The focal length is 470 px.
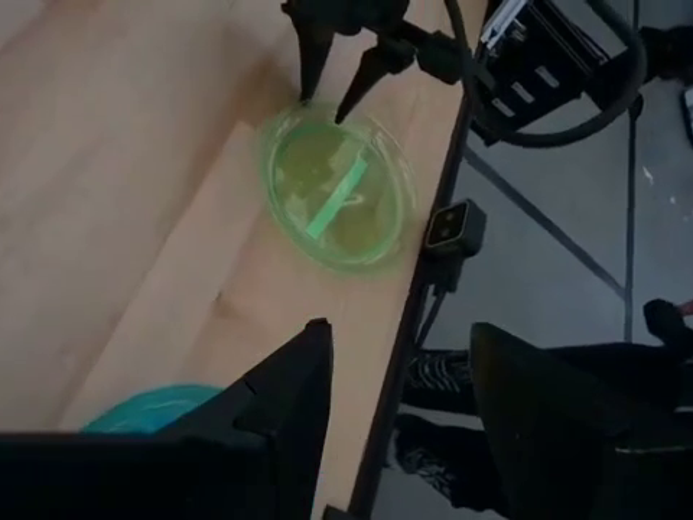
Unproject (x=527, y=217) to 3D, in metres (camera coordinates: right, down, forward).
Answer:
(0.896, -0.210, 2.276)

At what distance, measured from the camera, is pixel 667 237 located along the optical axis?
3.174 meters

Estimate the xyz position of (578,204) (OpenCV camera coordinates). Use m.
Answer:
(1.314, -0.315, 2.595)

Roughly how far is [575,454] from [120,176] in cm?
32.7

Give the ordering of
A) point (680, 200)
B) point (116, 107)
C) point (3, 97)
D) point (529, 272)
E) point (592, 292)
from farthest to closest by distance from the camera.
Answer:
point (680, 200) → point (592, 292) → point (529, 272) → point (116, 107) → point (3, 97)

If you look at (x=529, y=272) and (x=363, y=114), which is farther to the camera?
(x=529, y=272)

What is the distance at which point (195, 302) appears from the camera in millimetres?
331

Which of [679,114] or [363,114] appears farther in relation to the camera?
[679,114]

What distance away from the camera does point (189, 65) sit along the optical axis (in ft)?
1.196

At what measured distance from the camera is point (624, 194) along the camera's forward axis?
2.957m

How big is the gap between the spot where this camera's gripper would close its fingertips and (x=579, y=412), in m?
0.050

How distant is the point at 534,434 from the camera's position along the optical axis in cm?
7.2

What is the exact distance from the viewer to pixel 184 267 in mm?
331

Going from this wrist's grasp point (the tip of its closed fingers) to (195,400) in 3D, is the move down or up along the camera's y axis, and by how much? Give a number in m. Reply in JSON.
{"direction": "down", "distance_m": 0.074}

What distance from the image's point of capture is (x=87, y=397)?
0.928 ft

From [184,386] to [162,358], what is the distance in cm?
2.3

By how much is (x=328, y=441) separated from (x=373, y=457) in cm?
4.3

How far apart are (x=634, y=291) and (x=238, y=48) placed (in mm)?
2988

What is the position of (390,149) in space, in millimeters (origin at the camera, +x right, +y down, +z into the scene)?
(44, -109, 463)

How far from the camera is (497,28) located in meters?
0.607

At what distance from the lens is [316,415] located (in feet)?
0.279

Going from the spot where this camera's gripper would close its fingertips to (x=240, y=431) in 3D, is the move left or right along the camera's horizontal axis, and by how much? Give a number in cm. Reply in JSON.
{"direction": "left", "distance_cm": 2.8}

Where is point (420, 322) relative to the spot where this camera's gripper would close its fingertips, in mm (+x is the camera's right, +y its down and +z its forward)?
(55, 38, 323)

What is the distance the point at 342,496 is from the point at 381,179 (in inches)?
10.90

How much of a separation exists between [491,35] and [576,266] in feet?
6.935

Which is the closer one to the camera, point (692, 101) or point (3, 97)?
point (3, 97)

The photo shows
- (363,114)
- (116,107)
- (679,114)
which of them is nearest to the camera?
(116,107)
